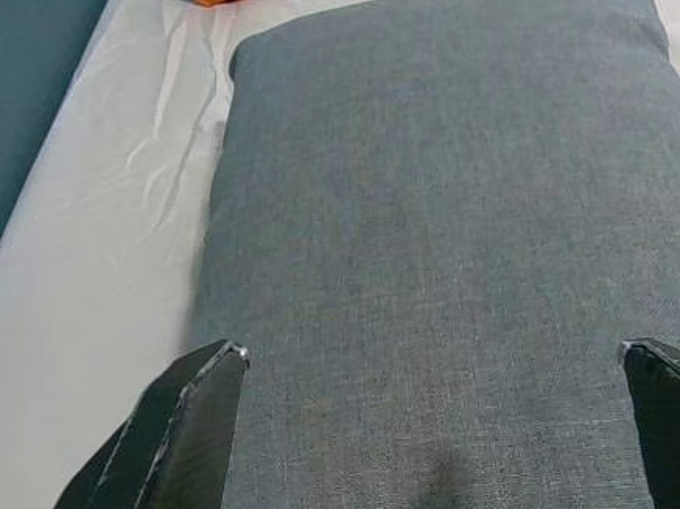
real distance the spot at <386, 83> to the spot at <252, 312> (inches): 4.8
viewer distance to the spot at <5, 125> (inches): 19.3
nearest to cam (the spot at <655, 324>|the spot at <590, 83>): spot at <655, 324>
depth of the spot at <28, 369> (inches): 14.2
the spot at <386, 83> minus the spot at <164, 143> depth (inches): -8.0
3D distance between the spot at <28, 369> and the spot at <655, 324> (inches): 12.8
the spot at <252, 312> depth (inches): 9.3
